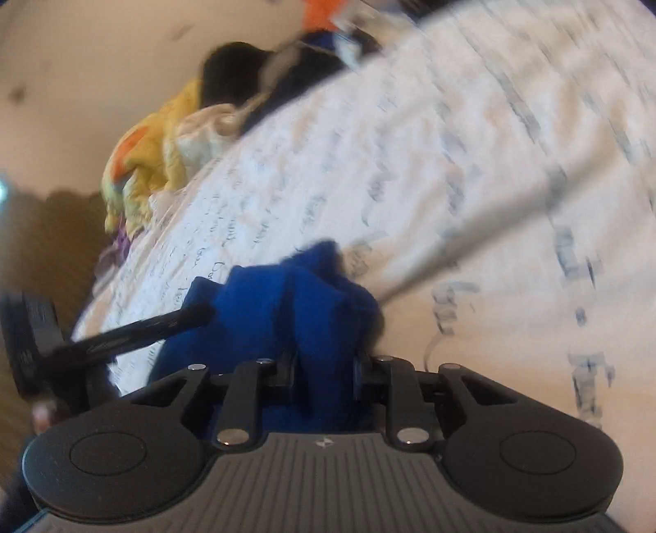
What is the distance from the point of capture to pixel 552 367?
0.319 feet

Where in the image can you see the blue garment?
(295, 303)

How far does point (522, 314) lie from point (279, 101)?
0.680 m

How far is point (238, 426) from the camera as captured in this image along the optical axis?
6.1 centimetres

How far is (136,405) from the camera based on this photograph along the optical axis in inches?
2.37

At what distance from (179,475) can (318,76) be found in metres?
0.719

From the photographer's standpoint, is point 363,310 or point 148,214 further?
point 148,214

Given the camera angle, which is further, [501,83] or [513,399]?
[501,83]

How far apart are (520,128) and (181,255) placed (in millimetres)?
466

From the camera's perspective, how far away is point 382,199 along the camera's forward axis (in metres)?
0.221

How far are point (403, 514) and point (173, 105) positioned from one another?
3.762 ft

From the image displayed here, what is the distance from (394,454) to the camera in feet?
0.172

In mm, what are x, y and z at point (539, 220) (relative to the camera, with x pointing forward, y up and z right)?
(132, 29, 114)

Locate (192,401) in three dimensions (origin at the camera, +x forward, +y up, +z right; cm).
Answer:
(6.8, -3.2, -3.4)

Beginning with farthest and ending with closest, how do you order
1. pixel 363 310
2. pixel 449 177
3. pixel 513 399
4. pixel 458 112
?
pixel 458 112 > pixel 449 177 > pixel 363 310 > pixel 513 399

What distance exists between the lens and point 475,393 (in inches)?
3.04

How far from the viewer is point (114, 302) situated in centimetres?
58.7

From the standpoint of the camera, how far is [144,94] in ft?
5.216
